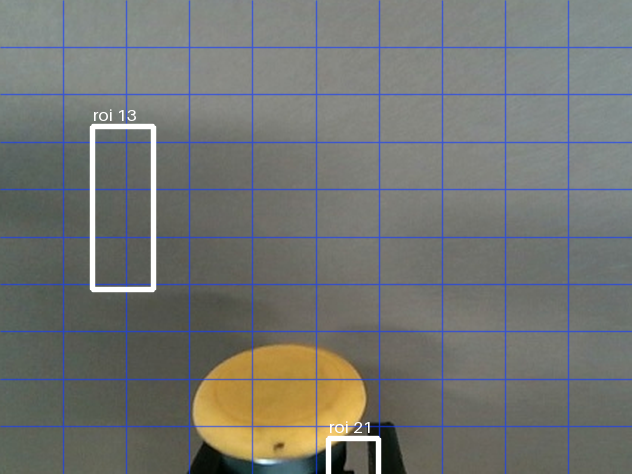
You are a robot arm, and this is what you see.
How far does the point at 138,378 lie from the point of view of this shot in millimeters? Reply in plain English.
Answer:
Around 209 mm.
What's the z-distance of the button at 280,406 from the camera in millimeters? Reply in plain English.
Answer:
Looks like 124 mm.
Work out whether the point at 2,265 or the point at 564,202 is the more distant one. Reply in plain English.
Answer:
The point at 2,265, it's more distant.
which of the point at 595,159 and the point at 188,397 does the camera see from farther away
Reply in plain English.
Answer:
I think the point at 188,397.
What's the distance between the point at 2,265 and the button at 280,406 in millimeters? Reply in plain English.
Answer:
The distance is about 136 mm.
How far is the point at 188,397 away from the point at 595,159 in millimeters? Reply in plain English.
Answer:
The distance is about 159 mm.
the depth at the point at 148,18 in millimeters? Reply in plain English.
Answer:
Roughly 183 mm.
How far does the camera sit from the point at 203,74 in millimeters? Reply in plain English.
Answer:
That's 184 mm.
